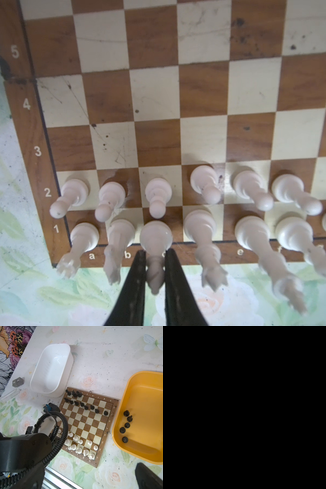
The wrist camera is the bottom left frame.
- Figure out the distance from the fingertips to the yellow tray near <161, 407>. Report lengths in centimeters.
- Approximately 33.8 centimetres.
